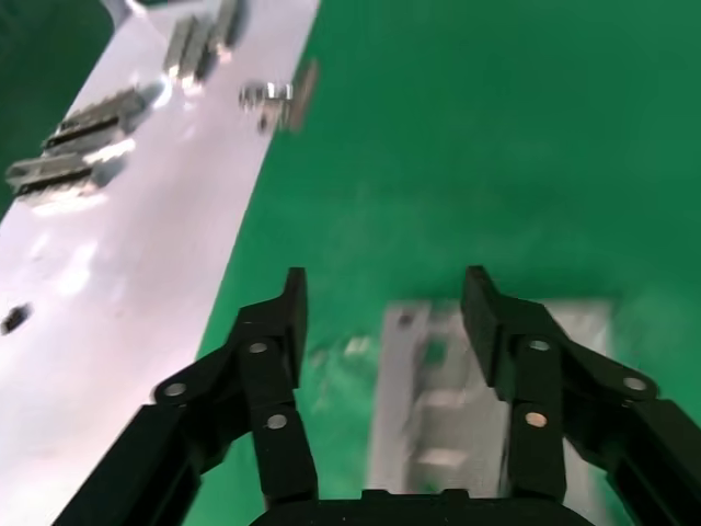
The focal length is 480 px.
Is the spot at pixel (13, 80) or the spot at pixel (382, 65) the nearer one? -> the spot at pixel (382, 65)
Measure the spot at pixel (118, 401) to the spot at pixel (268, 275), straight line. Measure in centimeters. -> 22.1 cm
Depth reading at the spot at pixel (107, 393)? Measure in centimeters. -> 43.2 cm
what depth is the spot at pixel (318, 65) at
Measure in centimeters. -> 40.3 cm
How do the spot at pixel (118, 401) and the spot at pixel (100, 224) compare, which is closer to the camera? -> the spot at pixel (118, 401)
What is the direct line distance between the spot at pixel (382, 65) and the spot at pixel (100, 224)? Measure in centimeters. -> 37.0 cm
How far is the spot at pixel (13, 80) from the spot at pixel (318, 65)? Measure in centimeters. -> 240.5 cm
